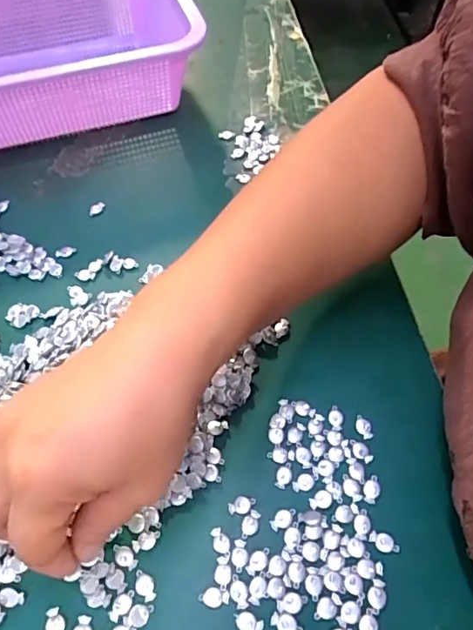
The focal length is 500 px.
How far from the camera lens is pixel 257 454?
0.893 ft

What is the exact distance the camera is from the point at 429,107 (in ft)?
0.816

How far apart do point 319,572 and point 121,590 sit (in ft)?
0.308

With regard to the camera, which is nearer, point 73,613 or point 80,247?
point 73,613

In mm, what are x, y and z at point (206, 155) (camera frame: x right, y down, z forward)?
(-25, -132, 415)

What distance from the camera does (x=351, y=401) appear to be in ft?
0.948

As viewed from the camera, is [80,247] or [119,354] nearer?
[119,354]

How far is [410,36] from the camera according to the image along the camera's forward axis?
205.6 centimetres

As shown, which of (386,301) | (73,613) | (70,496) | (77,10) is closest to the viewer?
(70,496)

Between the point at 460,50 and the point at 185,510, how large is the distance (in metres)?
0.249

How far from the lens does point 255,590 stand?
0.770 ft

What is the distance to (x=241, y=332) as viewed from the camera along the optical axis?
215mm

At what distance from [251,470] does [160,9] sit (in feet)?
1.283

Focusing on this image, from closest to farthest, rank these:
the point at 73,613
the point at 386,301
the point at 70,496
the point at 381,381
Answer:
the point at 70,496 → the point at 73,613 → the point at 381,381 → the point at 386,301

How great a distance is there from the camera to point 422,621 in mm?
229

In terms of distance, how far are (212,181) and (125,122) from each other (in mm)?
101

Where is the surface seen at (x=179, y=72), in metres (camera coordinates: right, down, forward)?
(-0.047, -0.193, 0.399)

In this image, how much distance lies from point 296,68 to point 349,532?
41.8 cm

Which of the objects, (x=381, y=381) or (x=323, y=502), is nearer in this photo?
(x=323, y=502)

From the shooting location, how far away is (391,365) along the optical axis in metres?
0.304

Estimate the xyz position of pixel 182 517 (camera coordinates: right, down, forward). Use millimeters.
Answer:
(-28, 104, 255)

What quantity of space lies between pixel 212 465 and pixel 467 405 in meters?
0.129

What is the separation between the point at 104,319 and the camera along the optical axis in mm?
302
